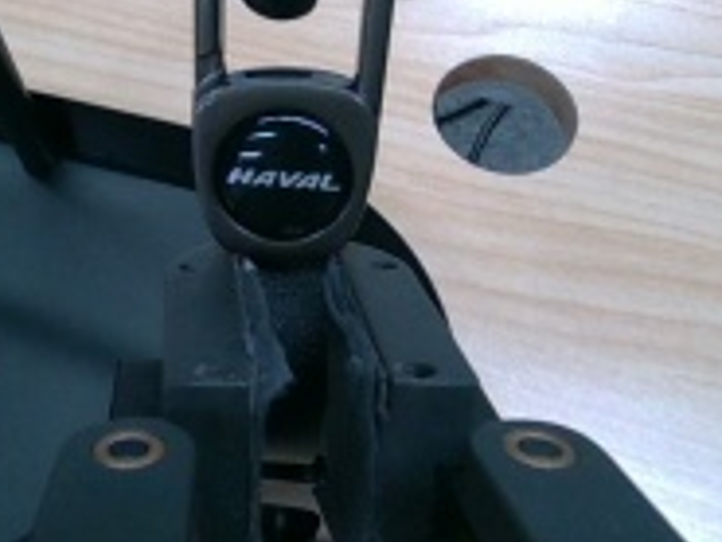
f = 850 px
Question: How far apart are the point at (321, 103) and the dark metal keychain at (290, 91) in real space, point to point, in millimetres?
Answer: 4 mm

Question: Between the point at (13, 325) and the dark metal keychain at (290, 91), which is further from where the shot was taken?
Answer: The point at (13, 325)

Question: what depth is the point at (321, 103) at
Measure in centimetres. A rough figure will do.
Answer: 10 cm

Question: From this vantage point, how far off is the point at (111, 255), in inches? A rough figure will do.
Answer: 11 in

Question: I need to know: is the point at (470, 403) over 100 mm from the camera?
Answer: No

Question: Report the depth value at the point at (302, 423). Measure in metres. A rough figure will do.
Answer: 0.10 m

